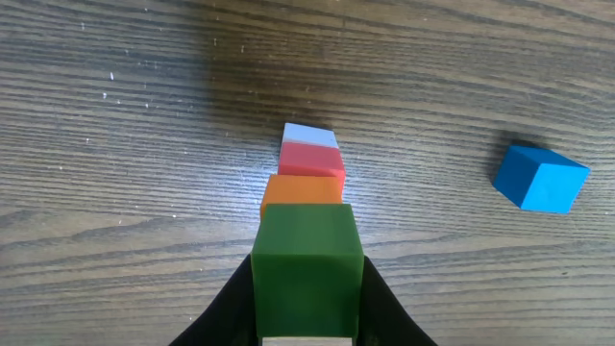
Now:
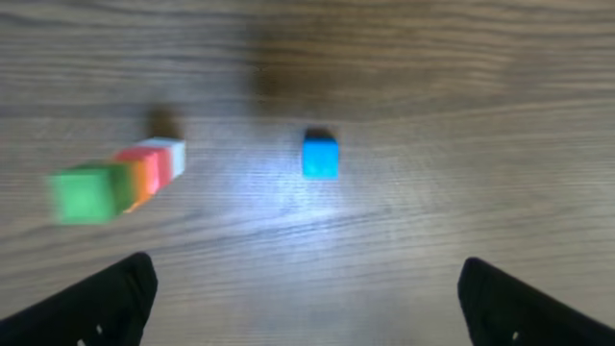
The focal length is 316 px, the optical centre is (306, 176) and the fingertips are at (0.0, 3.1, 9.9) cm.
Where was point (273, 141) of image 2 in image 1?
[454, 144]
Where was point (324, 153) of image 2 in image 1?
[566, 175]
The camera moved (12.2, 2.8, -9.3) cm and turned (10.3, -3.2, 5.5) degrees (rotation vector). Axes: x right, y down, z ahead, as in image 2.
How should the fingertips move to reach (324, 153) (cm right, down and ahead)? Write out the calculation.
Match in image 1: (566, 175)
Lens distortion: small
With the camera's turn undone = (566, 175) rotated by (-10.3, 3.2, -5.5) degrees = (601, 206)
Shift in x = 601 − 324 = 277 px
Pixels from centre = 601 − 306 = 295 px
Depth = (focal length × move right − pixels from centre × move ahead) / shift = (316 × 12.2 − 295 × (-9.3)) / 277 = (3855.2 − (-2743.5)) / 277 = 6598.7 / 277 = 23.8 cm
Right of the camera = (x − centre x) × depth / focal length = (324 − 306) × 23.8 / 316 = 1.4 cm
Down from the camera = (y − centre y) × depth / focal length = (153 − 176) × 23.8 / 316 = -1.7 cm
Offset = (right, down, depth) − fingertips = (1.4, -1.7, 23.8) − (0.0, 3.1, 9.9) = (1.4, -4.8, 13.9) cm
Is that point where the fingertips would close? no
